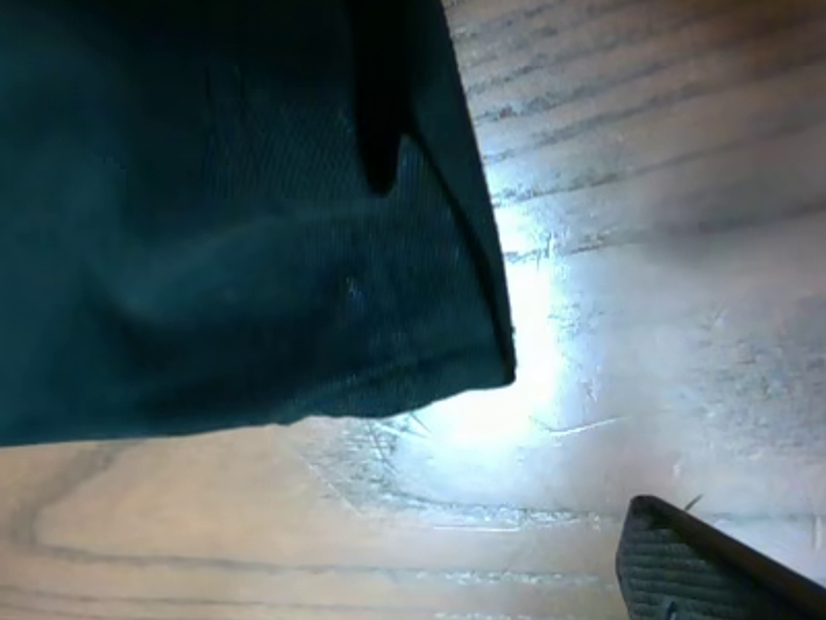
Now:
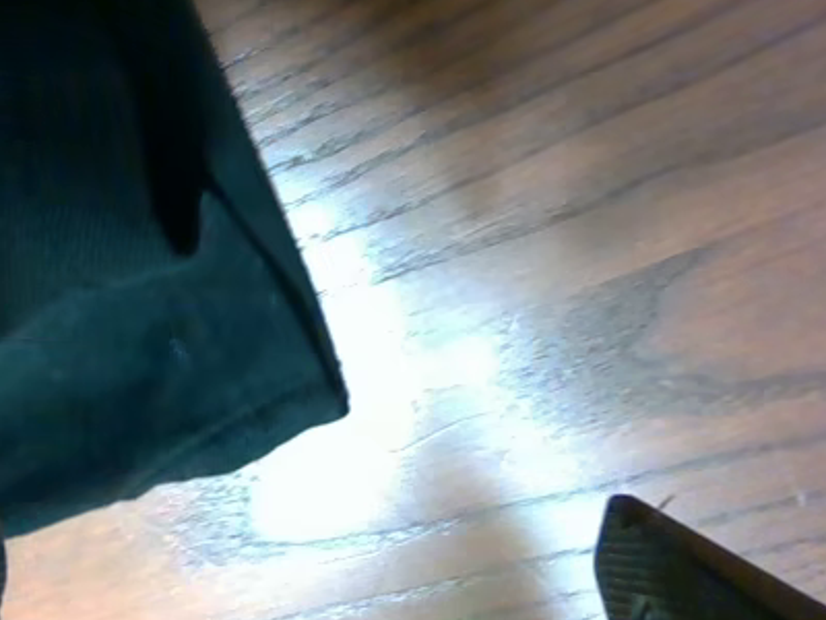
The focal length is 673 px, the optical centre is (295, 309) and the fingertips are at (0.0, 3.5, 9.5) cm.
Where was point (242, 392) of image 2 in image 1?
[409, 342]
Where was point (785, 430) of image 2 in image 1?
out of view
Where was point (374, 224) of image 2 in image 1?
[579, 189]
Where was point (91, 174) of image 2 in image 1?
[295, 107]
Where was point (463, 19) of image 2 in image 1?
out of view
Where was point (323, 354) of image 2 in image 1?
[498, 318]
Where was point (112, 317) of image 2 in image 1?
[295, 247]
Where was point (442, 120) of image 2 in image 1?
[679, 84]
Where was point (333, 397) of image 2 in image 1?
[500, 364]
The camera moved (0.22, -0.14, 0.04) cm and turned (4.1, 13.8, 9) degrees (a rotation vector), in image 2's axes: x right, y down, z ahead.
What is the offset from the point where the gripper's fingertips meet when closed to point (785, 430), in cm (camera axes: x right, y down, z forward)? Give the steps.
Match in image 1: out of view, so can't triangulate
Estimated depth ≈ 14.5 cm
Right of the camera ≈ 10.7 cm
Down from the camera ≈ 2.7 cm
Offset = (right, down, depth) - fingertips = (10.7, 2.7, 14.5) - (0.0, 3.5, 9.5) = (10.7, -0.8, 5.0) cm
Between the fingers? no
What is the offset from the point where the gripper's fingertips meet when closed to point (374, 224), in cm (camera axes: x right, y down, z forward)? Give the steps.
Match in image 1: (579, 189)
Lens distortion: small
Without the rotation = (579, 189) rotated by (-4.1, -13.8, -9) degrees = (385, 217)
Disparity in x = 385 - 374 = 11 px
Pixels from centre = 385 - 295 = 90 px
Depth = (focal length · move right - pixels from centre · move ahead) / disparity = (673 · 0.22 - 90 · 0.04) / 11 = (148.06 - 3.6) / 11 = 144.46 / 11 = 13.1 cm
Right of the camera = (x - centre x) · depth / focal length = (374 - 295) · 13.1 / 673 = 1.5 cm
Down from the camera = (y - centre y) · depth / focal length = (224 - 309) · 13.1 / 673 = -1.7 cm
Offset = (right, down, depth) - fingertips = (1.5, -1.7, 13.1) - (0.0, 3.5, 9.5) = (1.5, -5.2, 3.6) cm
Between the fingers? no
